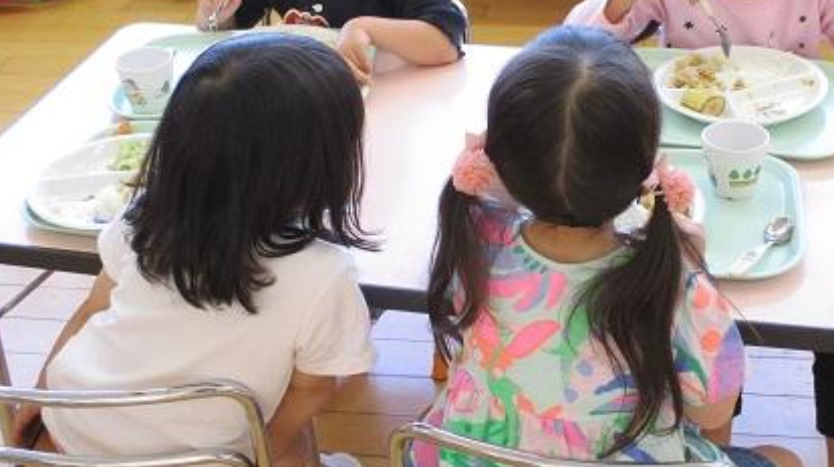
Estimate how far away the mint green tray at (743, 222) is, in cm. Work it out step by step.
Edge pixels: (664, 151), (801, 260)
Physical size ≈ 18.4 cm
Size in the image = √((801 − 664)² + (260 − 151)²) = 175 px
Focal length ≈ 1340 px
Distance from the camera = focal length × physical size / size in the image = 1340 × 18.4 / 175 = 140.9 cm
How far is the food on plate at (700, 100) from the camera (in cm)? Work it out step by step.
Edge pixels: (680, 101), (726, 102)
Physical size ≈ 5.7 cm
Size in the image = √((726 − 680)² + (102 − 101)²) = 46 px
Distance from the camera = focal length × physical size / size in the image = 1340 × 5.7 / 46 = 166.0 cm
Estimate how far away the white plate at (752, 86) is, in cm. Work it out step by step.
Edge pixels: (654, 80), (828, 90)
Physical size ≈ 22.1 cm
Size in the image = √((828 − 654)² + (90 − 80)²) = 174 px
Distance from the camera = focal length × physical size / size in the image = 1340 × 22.1 / 174 = 170.2 cm
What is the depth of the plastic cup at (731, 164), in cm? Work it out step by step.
Edge pixels: (734, 119), (734, 200)
Physical size ≈ 8.7 cm
Size in the image = 200 − 119 = 81 px
Distance from the camera = focal length × physical size / size in the image = 1340 × 8.7 / 81 = 143.9 cm
